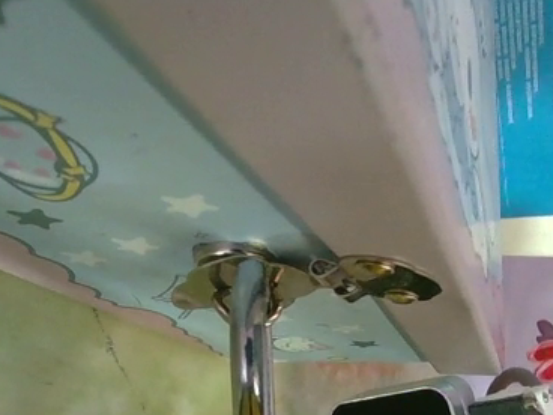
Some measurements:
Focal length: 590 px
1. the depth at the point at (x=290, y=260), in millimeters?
85 mm.
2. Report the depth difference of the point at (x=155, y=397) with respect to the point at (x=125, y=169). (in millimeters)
71 mm.
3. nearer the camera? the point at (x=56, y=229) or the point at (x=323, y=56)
The point at (x=323, y=56).
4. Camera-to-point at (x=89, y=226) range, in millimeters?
81 mm.
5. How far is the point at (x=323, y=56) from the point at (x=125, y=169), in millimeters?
28 mm.
